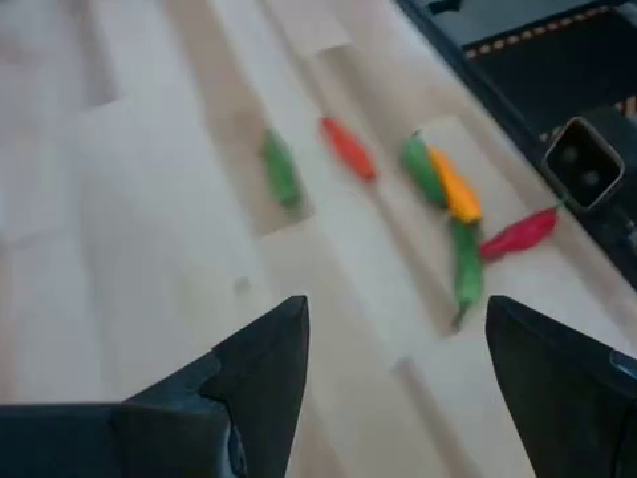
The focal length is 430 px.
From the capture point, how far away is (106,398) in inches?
8.77

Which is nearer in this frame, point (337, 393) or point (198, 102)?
point (337, 393)

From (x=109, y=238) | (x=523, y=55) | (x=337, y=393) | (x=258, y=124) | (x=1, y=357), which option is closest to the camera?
(x=337, y=393)

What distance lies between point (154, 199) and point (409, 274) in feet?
0.542

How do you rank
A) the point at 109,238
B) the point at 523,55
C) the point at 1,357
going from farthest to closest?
the point at 523,55 > the point at 109,238 > the point at 1,357

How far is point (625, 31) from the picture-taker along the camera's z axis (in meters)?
1.424

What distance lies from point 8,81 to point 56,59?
0.122ft

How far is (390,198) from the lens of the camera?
26.8 centimetres

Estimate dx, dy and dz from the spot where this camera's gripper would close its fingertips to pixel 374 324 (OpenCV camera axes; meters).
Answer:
(0.010, 0.026, 0.122)

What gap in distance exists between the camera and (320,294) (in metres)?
0.241

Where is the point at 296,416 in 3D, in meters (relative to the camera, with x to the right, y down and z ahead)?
(-0.005, 0.039, 0.094)

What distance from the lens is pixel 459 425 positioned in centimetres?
20.2

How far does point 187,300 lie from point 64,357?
67mm

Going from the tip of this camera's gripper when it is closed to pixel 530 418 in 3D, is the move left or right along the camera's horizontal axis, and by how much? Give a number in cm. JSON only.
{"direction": "right", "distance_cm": 2.2}

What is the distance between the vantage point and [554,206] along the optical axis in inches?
9.87

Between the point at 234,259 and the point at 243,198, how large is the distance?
0.043 meters

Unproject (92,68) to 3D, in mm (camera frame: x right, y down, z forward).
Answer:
(-173, -131, 346)

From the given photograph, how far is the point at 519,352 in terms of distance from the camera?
0.084 meters

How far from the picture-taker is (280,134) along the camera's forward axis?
30.0 centimetres

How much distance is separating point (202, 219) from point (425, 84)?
188 millimetres

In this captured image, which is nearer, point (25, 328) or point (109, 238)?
point (25, 328)

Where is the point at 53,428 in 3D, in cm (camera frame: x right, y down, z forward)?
(-2.2, 1.6, 3.8)

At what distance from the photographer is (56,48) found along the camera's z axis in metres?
0.360

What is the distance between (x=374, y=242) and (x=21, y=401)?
0.654ft

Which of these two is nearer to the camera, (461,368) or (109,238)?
(461,368)

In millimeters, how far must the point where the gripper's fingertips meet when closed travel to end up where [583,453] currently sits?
51

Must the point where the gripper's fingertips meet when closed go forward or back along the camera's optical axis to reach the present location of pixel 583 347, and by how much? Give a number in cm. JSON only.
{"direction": "back", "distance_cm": 3.6}
